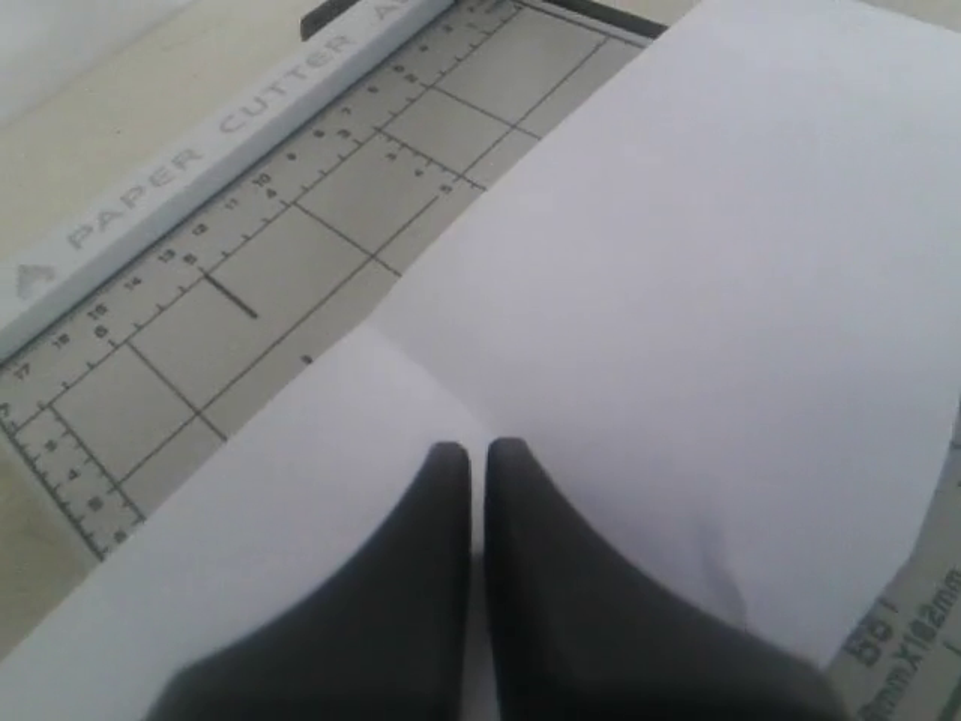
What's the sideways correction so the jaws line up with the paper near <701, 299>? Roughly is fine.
Should be 5 cm to the right.
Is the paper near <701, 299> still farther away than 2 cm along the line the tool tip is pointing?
yes
